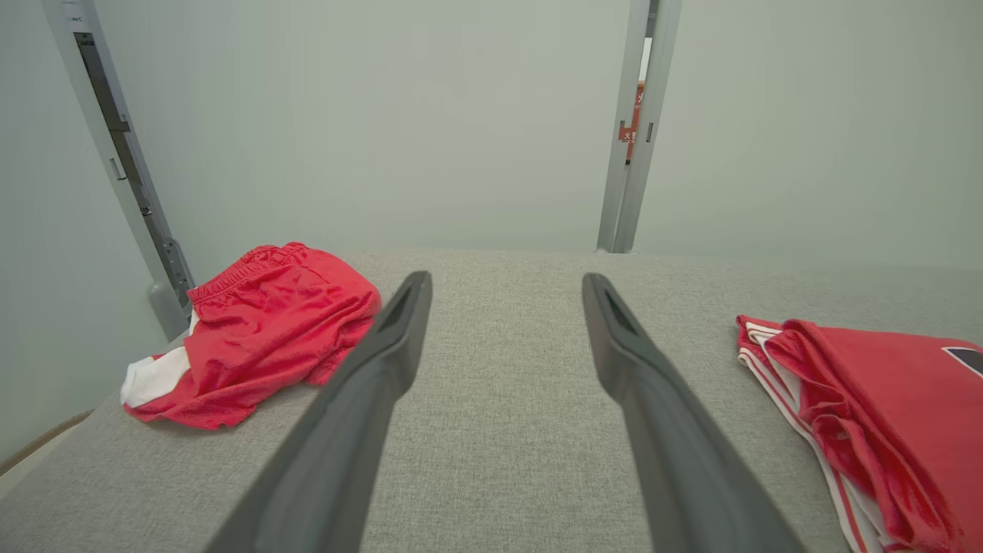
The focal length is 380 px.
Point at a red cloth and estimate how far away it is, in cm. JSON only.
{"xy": [288, 306], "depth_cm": 32.6}
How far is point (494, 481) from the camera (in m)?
0.217
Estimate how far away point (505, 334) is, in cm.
32.6
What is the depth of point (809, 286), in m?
0.414
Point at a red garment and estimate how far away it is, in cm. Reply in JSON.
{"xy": [888, 400], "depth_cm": 22.5}
